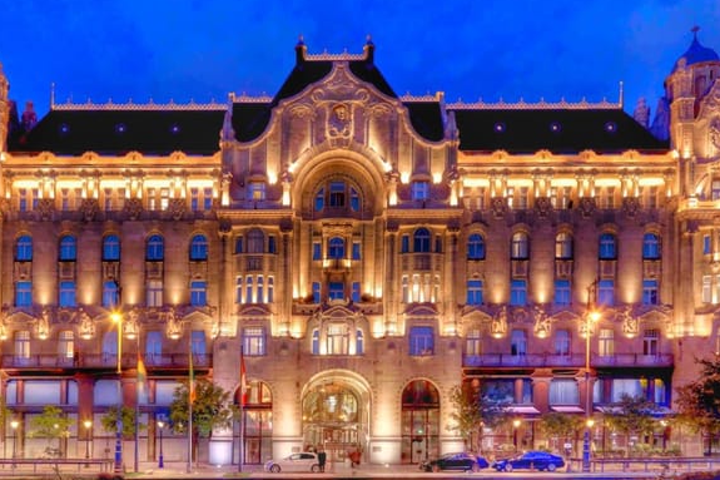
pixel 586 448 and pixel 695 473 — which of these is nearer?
pixel 695 473

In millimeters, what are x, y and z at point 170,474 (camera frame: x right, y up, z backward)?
(-13174, -16308, -72488)

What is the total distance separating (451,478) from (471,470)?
7.03 metres

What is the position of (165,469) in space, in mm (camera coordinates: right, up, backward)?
(-14559, -17182, -78036)

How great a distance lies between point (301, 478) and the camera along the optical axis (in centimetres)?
6851

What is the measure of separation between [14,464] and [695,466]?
4757cm

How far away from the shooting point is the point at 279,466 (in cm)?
7692

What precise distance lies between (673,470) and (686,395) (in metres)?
9.76

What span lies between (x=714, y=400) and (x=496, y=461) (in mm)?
22455

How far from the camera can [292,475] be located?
2805 inches

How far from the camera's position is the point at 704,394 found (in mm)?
58452

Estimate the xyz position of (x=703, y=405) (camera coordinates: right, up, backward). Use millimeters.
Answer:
(19827, -9550, -60626)

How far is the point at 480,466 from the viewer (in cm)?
7572

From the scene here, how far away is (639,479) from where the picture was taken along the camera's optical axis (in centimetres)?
6047

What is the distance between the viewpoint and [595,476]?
67.2m

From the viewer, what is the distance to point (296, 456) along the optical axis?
258 feet

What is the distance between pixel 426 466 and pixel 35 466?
2766 centimetres

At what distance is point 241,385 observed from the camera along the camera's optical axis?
76.4 metres

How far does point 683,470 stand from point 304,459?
27.6 m

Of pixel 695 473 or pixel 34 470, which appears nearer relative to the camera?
pixel 695 473
